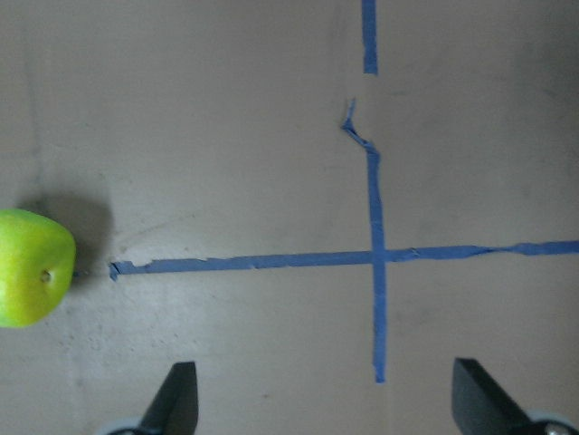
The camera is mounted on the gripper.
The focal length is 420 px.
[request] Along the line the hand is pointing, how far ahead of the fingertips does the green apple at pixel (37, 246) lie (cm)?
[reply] Approx. 11.6 centimetres.
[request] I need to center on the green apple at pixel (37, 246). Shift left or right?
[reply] Left.
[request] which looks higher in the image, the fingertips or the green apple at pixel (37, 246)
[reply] The green apple at pixel (37, 246).
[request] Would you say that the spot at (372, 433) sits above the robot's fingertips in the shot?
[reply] No.
